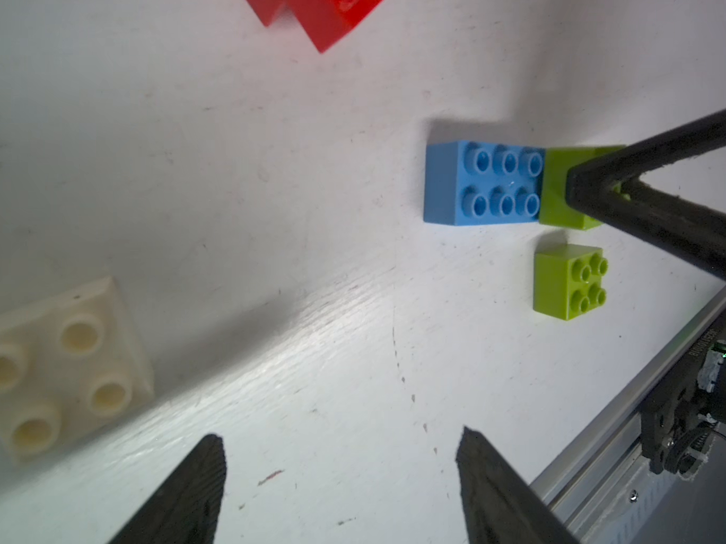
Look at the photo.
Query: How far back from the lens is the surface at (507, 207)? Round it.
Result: Roughly 16 cm.
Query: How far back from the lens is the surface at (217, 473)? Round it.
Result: Roughly 9 cm.
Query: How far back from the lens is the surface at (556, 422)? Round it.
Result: Roughly 24 cm.
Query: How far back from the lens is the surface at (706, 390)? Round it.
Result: Roughly 33 cm.
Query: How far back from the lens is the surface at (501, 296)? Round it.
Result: Roughly 19 cm.
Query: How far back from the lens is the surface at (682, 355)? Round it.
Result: Roughly 33 cm.
